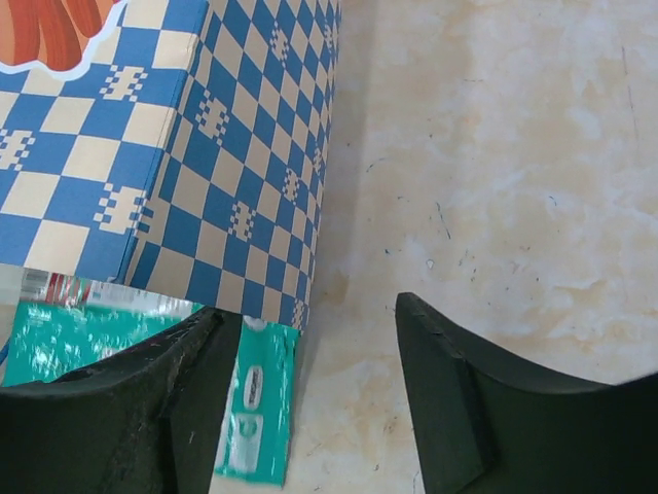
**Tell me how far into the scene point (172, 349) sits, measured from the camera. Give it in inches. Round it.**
4 inches

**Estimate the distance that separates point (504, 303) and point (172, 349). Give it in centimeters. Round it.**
19 centimeters

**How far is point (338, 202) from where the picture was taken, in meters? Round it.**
0.25 meters

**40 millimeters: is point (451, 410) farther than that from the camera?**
Yes

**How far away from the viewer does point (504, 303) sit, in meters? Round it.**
0.23 meters

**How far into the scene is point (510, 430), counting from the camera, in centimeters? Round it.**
6 centimeters

